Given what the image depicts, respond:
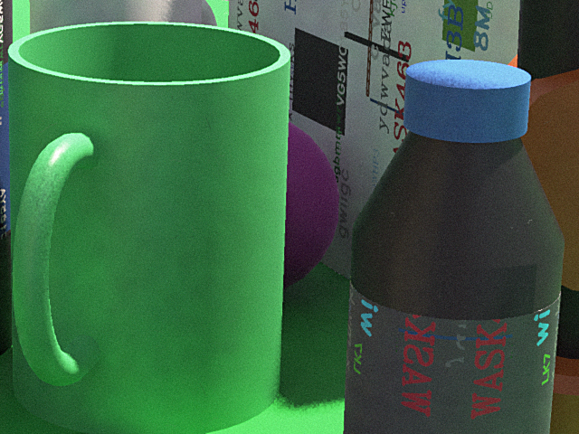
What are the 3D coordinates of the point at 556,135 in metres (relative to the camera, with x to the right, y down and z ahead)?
(0.072, -0.022, 0.499)

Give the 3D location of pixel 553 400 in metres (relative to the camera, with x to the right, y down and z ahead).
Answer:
(0.074, 0.051, 0.516)

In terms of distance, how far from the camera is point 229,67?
0.592 m

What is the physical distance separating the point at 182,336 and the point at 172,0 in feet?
0.591

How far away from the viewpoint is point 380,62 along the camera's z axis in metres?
0.649

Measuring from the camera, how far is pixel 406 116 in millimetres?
442

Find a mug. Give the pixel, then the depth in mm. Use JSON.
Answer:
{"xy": [147, 225], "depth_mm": 530}

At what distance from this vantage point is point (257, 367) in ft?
1.851

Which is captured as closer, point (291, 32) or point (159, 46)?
point (159, 46)

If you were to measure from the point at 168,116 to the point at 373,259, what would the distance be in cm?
10.4

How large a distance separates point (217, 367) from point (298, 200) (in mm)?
103

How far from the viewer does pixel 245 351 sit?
0.557 meters

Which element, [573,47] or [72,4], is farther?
[72,4]

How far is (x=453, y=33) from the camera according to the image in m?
0.606

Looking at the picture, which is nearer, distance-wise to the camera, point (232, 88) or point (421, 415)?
point (421, 415)

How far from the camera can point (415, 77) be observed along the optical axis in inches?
17.24

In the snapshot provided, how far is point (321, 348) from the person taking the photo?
2.048 feet

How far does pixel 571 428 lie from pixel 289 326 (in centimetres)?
15.0
